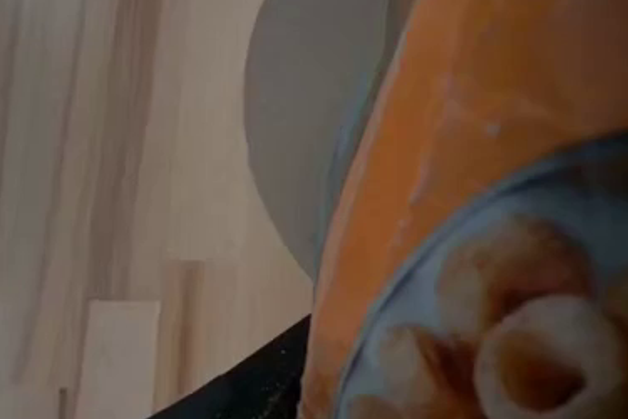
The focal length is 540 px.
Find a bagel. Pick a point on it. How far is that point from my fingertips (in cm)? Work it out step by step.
Where the fingertips would meet: pixel (448, 340), depth: about 11.0 cm
Bagel: pixel (521, 262), depth: about 5.1 cm
Ahead = object depth - fingertip depth = 5.1 - 11.0 = -5.9 cm
Right of the fingertips: about 0.1 cm
Down from the fingertips: about -1.7 cm
Distance = sqrt(ahead^2 + right^2 + down^2) = sqrt((-5.9)^2 + 0.1^2 + (-1.7)^2) = 6.1 cm
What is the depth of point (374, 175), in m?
0.06
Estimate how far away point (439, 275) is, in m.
0.06
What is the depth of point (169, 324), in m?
0.33
